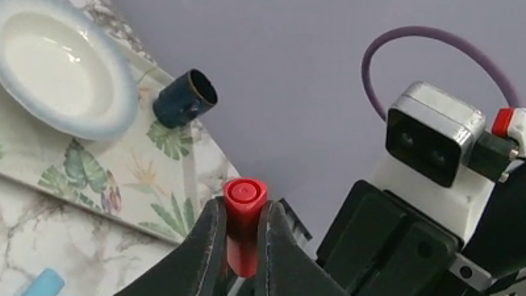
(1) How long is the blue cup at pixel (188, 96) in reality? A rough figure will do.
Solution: 4 in
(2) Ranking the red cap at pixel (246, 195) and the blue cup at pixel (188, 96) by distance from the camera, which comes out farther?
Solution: the blue cup
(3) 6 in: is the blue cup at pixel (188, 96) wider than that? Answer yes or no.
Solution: no
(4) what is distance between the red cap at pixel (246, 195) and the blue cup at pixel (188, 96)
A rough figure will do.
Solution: 24 in
